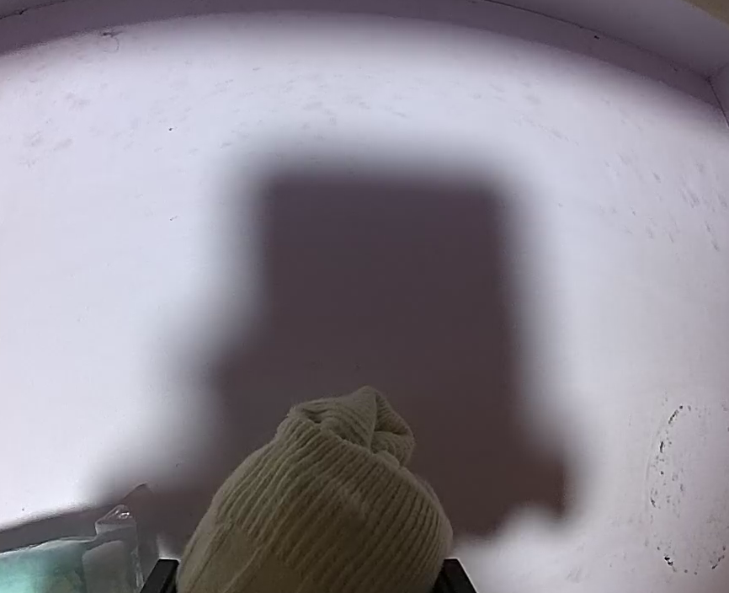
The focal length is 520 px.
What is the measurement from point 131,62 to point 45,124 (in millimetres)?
36

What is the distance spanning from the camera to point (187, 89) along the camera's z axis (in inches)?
6.19

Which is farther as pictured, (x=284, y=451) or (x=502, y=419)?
(x=502, y=419)

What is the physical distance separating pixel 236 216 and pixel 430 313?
0.06 meters

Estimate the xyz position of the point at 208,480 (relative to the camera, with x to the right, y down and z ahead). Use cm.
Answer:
(-4.0, 4.6, 12.3)

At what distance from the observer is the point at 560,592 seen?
133 mm

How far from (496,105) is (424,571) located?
15.7 cm

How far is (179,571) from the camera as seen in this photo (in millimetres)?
85

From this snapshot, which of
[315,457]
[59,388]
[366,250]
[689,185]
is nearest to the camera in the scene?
[315,457]

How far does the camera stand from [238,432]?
0.13 metres

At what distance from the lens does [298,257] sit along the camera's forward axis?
146 millimetres

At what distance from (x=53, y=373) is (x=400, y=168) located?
0.387ft

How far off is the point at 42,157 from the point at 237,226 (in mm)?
71

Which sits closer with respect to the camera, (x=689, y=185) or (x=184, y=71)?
(x=184, y=71)

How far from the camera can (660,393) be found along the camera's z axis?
16.0cm

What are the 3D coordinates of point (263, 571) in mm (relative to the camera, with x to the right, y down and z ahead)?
(-17, 45, 77)

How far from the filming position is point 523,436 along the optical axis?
0.14 meters

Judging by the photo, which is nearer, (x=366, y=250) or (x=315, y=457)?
(x=315, y=457)

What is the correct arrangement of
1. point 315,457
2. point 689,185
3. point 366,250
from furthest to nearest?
point 689,185
point 366,250
point 315,457

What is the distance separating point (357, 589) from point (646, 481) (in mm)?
120

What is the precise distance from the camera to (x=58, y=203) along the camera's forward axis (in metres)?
0.14

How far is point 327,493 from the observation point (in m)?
0.08

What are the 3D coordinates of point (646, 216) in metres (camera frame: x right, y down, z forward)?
(0.108, -0.037, 0.181)
